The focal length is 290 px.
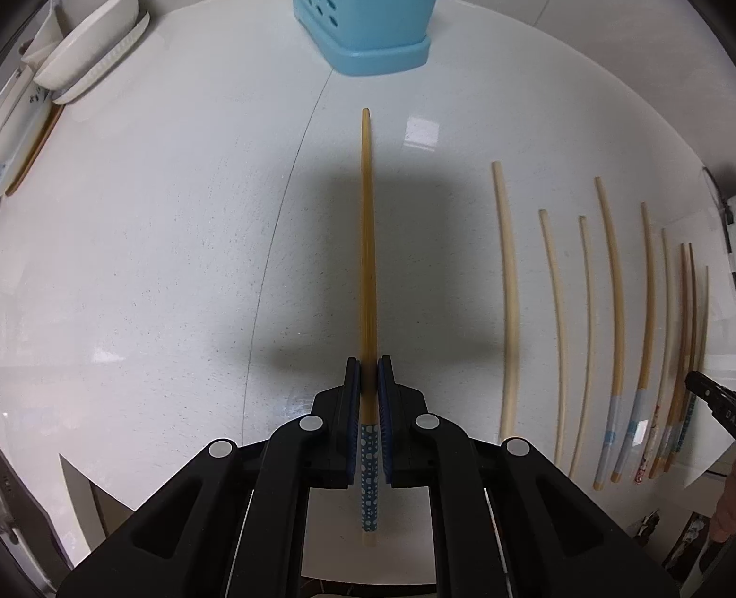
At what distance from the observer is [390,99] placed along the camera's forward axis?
161 millimetres

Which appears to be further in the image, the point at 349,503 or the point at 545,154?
the point at 545,154

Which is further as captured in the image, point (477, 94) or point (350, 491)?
point (477, 94)

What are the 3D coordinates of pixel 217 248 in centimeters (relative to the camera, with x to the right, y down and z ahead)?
(-8.3, -2.8, 14.4)

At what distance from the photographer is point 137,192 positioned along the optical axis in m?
0.145

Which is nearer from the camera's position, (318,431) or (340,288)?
(318,431)

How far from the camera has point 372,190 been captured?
0.151 metres

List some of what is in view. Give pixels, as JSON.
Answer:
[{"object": "blue utensil holder", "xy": [370, 32]}]

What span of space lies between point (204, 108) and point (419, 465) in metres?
0.243

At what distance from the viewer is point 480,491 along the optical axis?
0.051 m

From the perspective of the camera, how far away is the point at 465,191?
0.507 ft

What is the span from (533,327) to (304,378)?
0.129m

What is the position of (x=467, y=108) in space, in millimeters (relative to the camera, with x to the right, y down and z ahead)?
(70, -134, 163)

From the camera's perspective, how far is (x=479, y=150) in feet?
0.521

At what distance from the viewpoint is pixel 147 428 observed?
0.421 feet

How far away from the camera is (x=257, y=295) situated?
14.2cm

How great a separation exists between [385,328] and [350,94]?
0.153m

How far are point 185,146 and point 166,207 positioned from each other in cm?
4.8
